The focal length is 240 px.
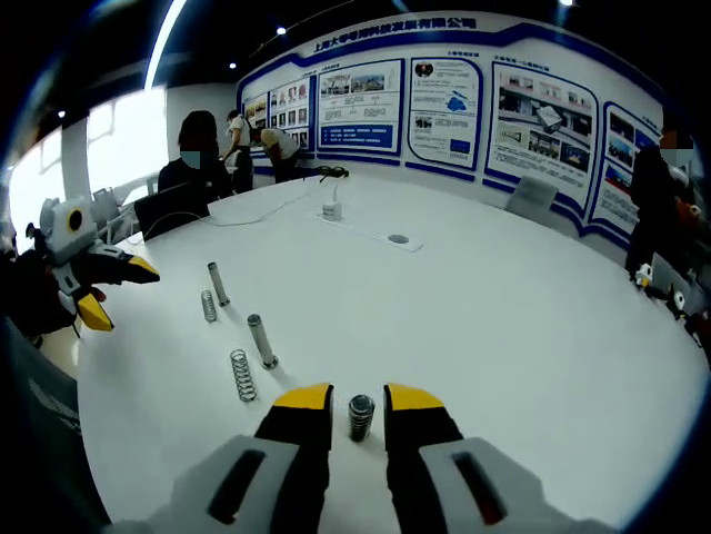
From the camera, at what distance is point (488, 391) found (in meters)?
0.176

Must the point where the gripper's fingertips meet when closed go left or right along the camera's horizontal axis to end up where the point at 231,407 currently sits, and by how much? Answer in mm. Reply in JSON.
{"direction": "left", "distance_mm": 112}

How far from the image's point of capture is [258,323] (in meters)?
0.167

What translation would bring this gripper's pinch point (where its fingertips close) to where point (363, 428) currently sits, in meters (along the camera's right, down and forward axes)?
(-0.001, 0.038, 0.004)

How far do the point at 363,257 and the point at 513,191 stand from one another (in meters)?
1.863

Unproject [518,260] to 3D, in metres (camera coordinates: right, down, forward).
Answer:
(0.328, -0.030, 0.403)

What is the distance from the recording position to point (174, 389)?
0.152 m

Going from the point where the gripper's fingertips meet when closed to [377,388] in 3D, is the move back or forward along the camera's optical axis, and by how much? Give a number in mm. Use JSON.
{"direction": "forward", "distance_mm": 59}

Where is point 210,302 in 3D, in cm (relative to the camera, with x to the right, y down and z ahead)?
(-18.9, 3.4, 25.3)

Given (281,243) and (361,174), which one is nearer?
(281,243)

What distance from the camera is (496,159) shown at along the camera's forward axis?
5.013 ft

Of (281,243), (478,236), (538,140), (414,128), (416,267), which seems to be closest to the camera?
(416,267)

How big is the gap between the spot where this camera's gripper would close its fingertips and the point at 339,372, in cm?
8.0

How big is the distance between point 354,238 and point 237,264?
0.717 ft

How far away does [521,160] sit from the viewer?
54.64 inches

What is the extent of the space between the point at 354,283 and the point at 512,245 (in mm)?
409

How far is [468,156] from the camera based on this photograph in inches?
65.87

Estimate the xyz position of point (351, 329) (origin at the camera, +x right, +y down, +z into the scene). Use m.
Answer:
(-0.008, 0.058, 0.244)

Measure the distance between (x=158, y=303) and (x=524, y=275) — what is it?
615mm

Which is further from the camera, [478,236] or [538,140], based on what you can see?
[538,140]

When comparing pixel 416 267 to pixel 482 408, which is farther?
pixel 416 267

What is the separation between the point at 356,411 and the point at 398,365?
9.9 centimetres

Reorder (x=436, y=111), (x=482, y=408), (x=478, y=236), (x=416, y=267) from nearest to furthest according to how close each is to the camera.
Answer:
(x=482, y=408) → (x=416, y=267) → (x=478, y=236) → (x=436, y=111)

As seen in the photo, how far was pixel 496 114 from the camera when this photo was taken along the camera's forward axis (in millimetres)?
1324

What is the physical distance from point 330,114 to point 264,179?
77.76 inches

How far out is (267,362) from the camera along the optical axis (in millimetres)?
192

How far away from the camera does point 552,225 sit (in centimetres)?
142.7
